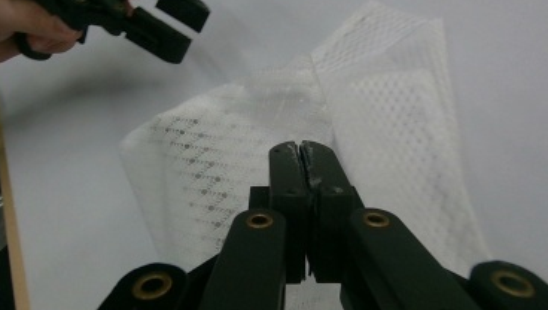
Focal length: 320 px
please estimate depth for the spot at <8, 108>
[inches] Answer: 13.9 in
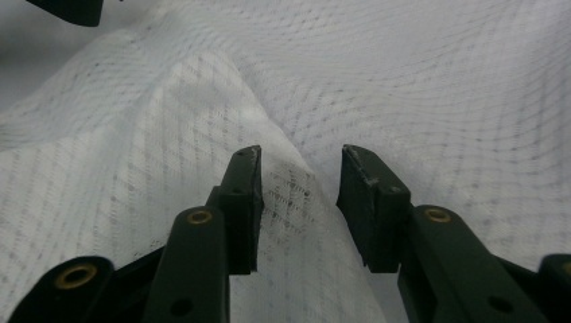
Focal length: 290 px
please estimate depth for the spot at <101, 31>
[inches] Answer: 7.9 in
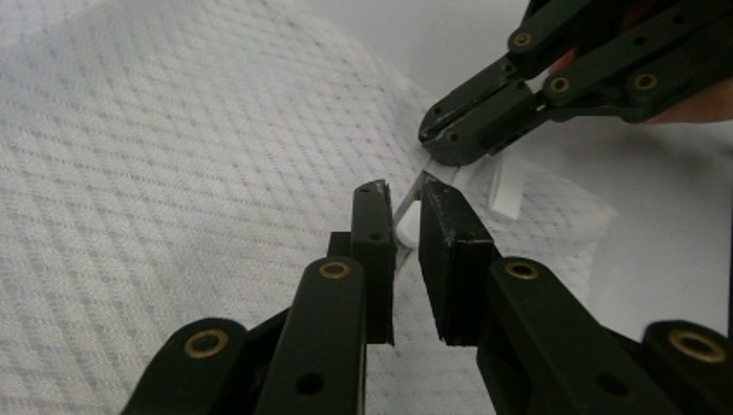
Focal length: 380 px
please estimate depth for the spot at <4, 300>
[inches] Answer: 3.7 in
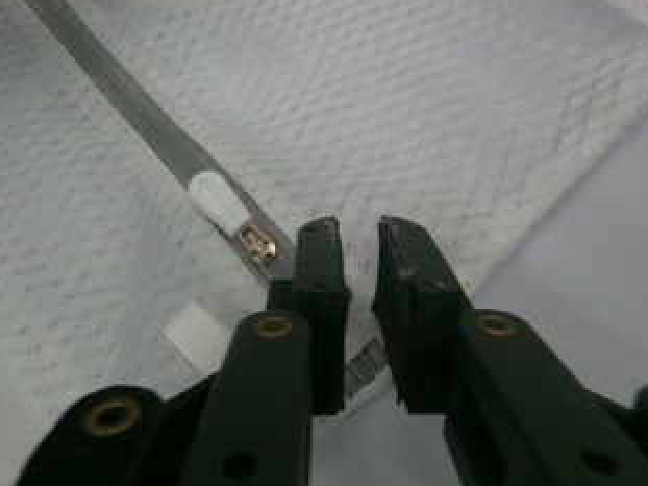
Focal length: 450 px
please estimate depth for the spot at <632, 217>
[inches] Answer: 4.6 in
